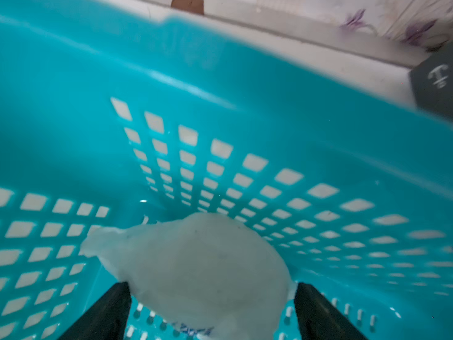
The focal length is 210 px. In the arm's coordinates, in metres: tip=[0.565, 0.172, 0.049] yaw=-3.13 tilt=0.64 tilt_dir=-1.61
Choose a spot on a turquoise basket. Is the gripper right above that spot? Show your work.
Turquoise basket: at (39, 104)
Where the gripper would land: (208, 269)
Offset right in the image ≈ -0.052 m
Offset up in the image ≈ 0.063 m
Image right, in the arm's axes = (cos(yaw), sin(yaw)) = (cos(-3.13), sin(-3.13)) = (-1.000, -0.012)
Image up, in the arm's axes = (-sin(yaw), cos(yaw)) = (0.012, -1.000)
Move = offset right * image right + offset up * image up = -0.052 * (-1.000, -0.012) + 0.063 * (0.012, -1.000) = (0.053, -0.062) m
New position = tip + move = (0.565, 0.172) + (0.053, -0.062) = (0.618, 0.110) m
Length of the move = sqrt(0.053^2 + (-0.062)^2) = 0.082 m
Lined up (within 0.02 m)? 0.082 >= 0.02, so no
